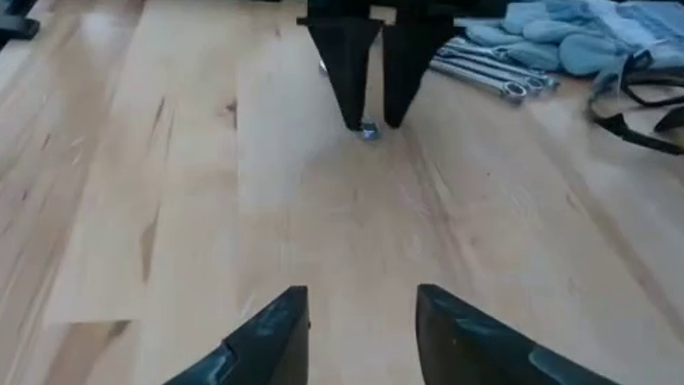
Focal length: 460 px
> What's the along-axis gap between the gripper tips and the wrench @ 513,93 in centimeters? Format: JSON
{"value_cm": 29.4}
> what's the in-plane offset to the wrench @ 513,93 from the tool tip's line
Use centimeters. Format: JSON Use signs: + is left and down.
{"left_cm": -15.0, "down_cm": -3.1}
